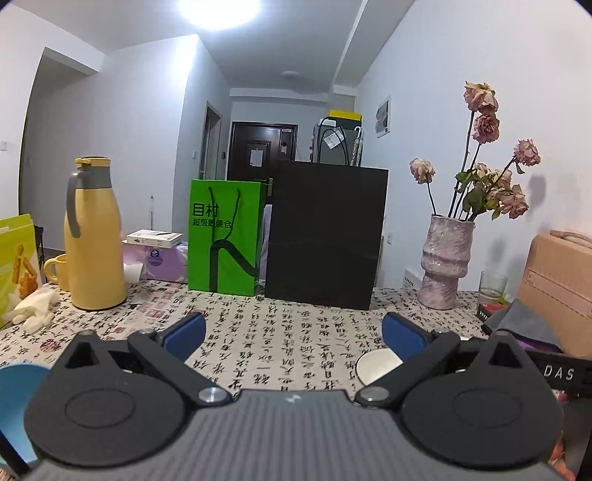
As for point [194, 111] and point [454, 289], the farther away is point [194, 111].
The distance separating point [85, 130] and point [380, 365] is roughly 390 centimetres.
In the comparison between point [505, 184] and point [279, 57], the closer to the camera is point [505, 184].
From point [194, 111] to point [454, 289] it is 337 centimetres.
